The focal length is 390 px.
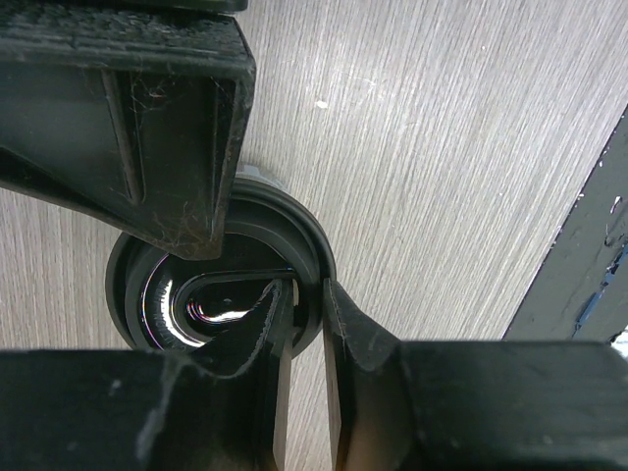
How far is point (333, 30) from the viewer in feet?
0.670

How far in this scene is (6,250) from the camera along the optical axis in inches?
9.22

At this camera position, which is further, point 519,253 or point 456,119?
point 519,253

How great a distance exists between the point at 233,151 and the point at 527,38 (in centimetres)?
21.4

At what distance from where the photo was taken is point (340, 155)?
234 millimetres

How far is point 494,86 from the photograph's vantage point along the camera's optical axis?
0.745 feet

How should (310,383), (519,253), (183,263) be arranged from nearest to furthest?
(183,263) < (519,253) < (310,383)

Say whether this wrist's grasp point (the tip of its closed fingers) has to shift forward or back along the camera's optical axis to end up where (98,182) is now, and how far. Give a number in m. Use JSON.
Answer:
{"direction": "back", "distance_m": 0.056}

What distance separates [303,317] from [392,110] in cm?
13.9

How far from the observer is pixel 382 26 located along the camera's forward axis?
20.6cm

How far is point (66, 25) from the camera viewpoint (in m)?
0.059

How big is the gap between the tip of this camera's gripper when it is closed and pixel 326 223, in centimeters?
10.7

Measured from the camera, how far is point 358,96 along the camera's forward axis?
0.220 m

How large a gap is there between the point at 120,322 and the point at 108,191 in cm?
7.2

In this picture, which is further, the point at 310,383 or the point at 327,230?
the point at 310,383

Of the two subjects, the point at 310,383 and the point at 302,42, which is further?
the point at 310,383

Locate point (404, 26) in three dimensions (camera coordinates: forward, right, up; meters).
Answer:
(0.207, 0.049, 0.115)

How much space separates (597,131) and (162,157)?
27.4 centimetres

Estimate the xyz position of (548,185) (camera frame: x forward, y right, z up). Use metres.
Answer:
(0.260, 0.159, 0.035)

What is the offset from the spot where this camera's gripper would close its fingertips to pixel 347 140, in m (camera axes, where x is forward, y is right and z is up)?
(0.081, 0.023, 0.076)

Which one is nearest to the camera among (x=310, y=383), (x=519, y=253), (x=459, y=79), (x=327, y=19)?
(x=327, y=19)

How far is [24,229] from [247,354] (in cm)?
22.7

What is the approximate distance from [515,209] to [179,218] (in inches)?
9.30

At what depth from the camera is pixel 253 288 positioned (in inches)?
5.97

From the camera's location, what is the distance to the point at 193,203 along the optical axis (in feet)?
0.348

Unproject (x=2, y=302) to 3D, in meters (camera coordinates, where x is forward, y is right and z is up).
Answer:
(0.249, -0.204, -0.042)

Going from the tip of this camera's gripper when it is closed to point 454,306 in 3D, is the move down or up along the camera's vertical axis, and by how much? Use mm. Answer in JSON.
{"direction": "down", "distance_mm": 35}
